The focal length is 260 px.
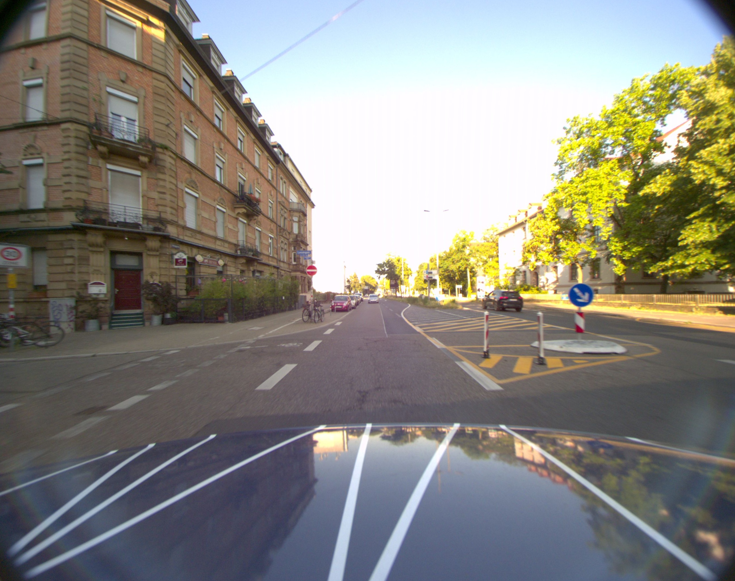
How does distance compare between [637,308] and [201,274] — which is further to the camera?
[637,308]

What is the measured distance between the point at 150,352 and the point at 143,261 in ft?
22.8

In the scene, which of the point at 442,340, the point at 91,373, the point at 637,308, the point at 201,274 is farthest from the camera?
the point at 637,308

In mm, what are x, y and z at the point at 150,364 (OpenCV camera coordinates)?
(-5427, 1852, 6533)

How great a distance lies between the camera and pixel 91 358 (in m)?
7.33

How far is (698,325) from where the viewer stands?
1273 centimetres

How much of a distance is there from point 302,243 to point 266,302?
678 inches

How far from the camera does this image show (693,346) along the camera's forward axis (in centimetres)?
807

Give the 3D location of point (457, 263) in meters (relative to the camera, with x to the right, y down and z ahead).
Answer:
(16.82, -4.92, 48.34)

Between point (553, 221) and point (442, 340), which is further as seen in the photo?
point (553, 221)

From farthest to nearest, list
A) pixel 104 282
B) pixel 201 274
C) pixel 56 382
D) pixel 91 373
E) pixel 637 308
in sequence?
pixel 637 308 > pixel 201 274 > pixel 104 282 > pixel 91 373 > pixel 56 382

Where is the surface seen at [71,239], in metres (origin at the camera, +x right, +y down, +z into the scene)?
(-12.53, -2.15, 11.16)

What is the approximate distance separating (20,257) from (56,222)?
5.32 metres

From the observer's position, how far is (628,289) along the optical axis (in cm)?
2772

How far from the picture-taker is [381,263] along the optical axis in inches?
2545

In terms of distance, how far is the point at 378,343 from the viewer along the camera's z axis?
928cm

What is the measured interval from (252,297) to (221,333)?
4531mm

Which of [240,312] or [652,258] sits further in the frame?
[652,258]

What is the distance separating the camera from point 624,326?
43.6 feet

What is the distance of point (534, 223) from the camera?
30.0 meters

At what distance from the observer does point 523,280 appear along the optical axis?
45.9 metres

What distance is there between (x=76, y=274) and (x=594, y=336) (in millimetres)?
21152

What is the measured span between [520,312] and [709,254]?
1044cm
